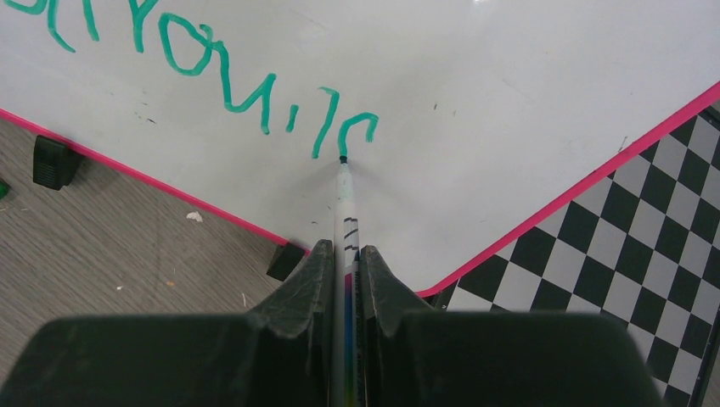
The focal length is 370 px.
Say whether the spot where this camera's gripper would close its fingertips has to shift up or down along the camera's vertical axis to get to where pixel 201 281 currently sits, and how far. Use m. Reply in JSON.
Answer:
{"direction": "down", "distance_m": 0.031}

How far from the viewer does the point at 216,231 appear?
0.811 feet

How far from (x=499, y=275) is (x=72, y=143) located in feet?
0.97

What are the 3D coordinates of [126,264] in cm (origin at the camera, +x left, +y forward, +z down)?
(14.6, 23.1, 3.6)

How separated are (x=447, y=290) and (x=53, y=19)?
27.2 centimetres

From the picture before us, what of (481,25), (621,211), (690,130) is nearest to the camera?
(481,25)

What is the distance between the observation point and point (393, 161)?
17.9 cm

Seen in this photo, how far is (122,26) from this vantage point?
0.15 metres

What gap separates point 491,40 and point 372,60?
0.149 ft

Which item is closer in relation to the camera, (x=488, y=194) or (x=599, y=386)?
(x=599, y=386)

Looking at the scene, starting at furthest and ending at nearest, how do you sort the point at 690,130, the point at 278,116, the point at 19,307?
the point at 690,130, the point at 19,307, the point at 278,116

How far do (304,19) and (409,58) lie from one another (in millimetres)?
43

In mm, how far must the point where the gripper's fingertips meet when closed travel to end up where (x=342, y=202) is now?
22

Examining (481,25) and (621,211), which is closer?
(481,25)

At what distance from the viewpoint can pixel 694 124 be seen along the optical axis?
352mm

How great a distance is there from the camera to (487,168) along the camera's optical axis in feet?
0.57

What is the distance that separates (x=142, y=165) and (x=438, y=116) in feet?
0.54

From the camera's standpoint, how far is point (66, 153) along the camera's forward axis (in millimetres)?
193

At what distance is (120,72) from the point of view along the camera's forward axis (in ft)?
0.55

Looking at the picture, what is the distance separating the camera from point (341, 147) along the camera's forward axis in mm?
178

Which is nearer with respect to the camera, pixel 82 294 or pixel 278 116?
pixel 278 116

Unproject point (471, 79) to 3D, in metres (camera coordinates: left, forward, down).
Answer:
(-0.046, 0.146, -0.052)

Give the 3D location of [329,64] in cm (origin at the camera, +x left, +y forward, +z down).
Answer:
(1.1, 15.1, -5.9)

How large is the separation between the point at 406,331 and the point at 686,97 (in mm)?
165

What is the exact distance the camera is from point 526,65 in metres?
0.14

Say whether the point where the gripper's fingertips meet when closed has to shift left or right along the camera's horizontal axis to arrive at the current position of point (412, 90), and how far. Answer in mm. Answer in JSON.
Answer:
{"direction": "right", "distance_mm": 27}

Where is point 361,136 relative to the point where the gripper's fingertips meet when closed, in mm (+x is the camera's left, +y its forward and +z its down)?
(-6, 22, -51)
